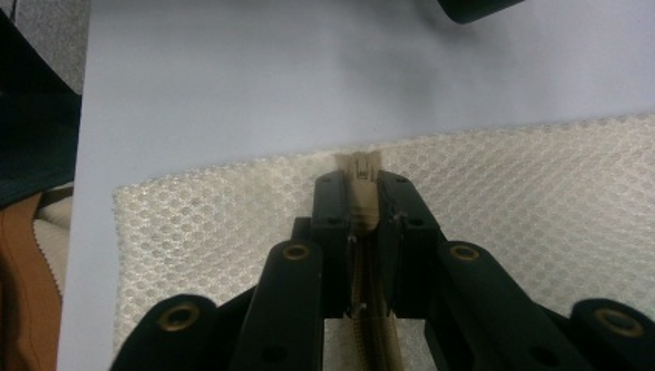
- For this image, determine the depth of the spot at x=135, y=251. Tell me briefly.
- The range from the camera to the spot at x=135, y=251 is 0.111 metres.
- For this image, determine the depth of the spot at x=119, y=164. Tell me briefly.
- The range from the camera to the spot at x=119, y=164 is 0.121 metres.
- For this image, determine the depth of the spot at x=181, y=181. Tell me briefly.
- The range from the camera to the spot at x=181, y=181 is 0.116 metres.
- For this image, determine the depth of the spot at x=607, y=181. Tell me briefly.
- The range from the camera to the spot at x=607, y=181 is 0.114 metres.
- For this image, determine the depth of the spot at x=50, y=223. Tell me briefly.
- The range from the camera to the spot at x=50, y=223 is 0.180 metres.
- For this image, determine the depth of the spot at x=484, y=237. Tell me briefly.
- The range from the camera to the spot at x=484, y=237 is 0.113 metres.
